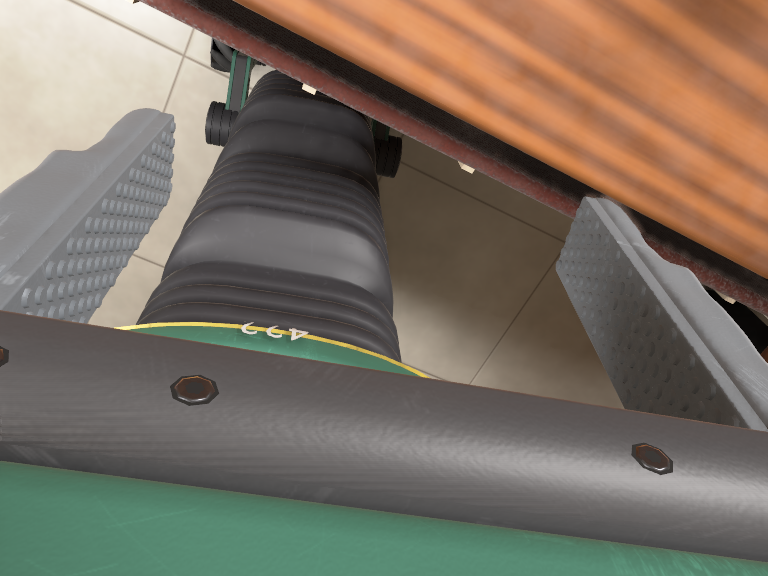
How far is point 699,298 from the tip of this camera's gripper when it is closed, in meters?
0.085

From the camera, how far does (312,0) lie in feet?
2.203

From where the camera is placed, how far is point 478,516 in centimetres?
6.3

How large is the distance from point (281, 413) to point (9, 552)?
2.7cm

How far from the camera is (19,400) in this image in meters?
0.062

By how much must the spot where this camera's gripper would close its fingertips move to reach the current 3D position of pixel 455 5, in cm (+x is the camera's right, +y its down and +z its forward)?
(7.5, -26.3, 49.6)

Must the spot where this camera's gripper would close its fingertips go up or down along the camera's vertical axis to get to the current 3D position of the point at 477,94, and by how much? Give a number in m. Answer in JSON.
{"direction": "up", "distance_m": 0.185}

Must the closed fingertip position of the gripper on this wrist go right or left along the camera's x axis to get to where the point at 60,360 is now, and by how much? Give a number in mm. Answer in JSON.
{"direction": "left", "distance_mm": 31}

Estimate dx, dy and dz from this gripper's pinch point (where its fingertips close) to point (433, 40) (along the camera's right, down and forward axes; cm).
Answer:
(5.3, -23.3, 51.1)

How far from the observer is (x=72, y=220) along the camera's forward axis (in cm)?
11.4

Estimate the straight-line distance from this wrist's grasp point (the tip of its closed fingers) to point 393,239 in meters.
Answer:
1.637

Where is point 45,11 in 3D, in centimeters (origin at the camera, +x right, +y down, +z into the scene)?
(-76.7, -62.6, 151.0)

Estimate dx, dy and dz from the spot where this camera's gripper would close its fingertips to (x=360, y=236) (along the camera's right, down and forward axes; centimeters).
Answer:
(-2.9, -4.1, 67.9)

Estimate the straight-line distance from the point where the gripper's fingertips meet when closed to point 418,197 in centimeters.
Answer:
159.7

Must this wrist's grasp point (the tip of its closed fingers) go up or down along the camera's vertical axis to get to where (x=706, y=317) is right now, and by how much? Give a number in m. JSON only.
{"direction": "down", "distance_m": 0.031}

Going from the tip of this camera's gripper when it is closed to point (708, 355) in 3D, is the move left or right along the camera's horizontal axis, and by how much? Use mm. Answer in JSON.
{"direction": "right", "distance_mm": 61}

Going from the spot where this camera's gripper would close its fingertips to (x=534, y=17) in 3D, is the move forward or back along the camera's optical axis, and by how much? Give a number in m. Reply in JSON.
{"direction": "forward", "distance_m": 0.505}

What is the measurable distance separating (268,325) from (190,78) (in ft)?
3.489

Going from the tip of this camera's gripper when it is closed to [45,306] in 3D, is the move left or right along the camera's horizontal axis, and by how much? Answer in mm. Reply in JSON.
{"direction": "left", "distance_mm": 52}

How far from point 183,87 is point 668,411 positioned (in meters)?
1.650
